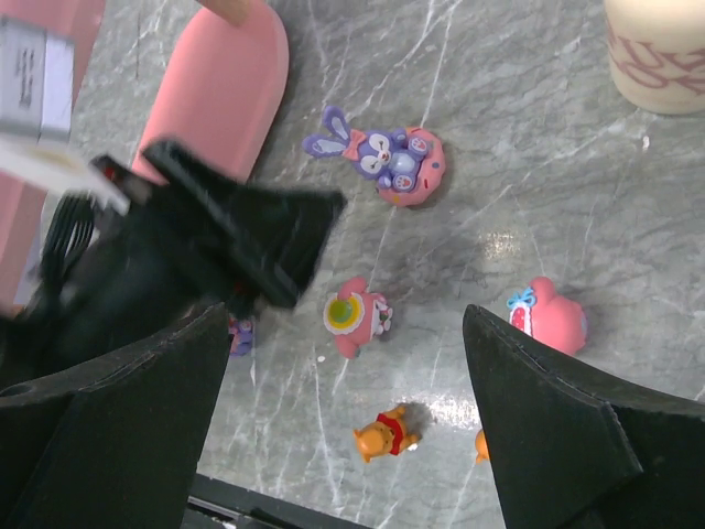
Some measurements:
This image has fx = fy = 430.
**Question:** is the gripper right of the pink-and-white egg-like toy @ column 551, row 313
(a) No
(b) Yes
**Answer:** (a)

**Question:** The cream bottle @ column 655, row 55, relative to the gripper: left side or right side?
(a) left
(b) right
**Answer:** (b)

**Question:** what's the forward distance to the pink-and-white egg-like toy @ column 551, row 313 from the fingertips along the gripper's axis
(a) 5.1 centimetres
(b) 12.1 centimetres
(c) 7.9 centimetres
**Answer:** (a)

**Question:** Still short of the cream bottle @ column 655, row 55 after the jaws advance 4.8 centimetres straight ahead?
(a) Yes
(b) No
**Answer:** (a)

